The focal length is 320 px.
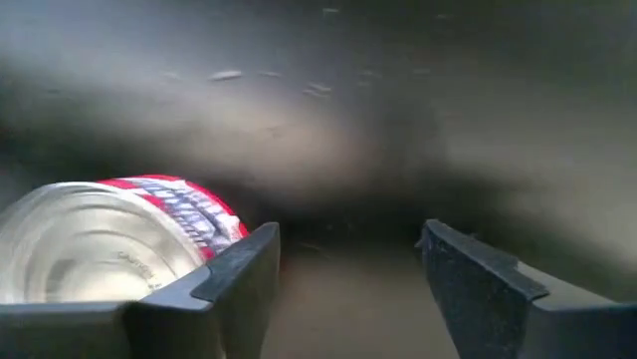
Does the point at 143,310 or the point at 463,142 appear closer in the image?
the point at 143,310

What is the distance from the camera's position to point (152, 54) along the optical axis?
5.10 inches

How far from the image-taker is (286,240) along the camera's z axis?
0.127 metres

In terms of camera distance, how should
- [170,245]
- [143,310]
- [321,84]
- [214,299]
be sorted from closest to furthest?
[143,310] → [214,299] → [170,245] → [321,84]

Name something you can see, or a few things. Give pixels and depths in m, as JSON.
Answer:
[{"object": "tin", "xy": [109, 239], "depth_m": 0.097}]

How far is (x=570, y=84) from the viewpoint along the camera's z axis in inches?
3.99

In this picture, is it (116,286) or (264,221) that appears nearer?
(116,286)

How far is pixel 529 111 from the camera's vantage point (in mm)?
104

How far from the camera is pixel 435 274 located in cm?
9.4

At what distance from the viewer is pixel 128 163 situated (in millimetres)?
137

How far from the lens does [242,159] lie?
4.98 inches

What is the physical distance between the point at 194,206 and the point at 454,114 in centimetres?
9.4

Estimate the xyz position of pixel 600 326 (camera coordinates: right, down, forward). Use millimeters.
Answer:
(39, 21, 45)

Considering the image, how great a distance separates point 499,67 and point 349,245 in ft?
0.261

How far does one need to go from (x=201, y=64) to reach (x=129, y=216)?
0.065 meters

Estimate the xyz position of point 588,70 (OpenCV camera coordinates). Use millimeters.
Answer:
(83, -34, 100)

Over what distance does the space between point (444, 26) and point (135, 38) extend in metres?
0.120

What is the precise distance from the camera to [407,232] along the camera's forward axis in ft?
0.383
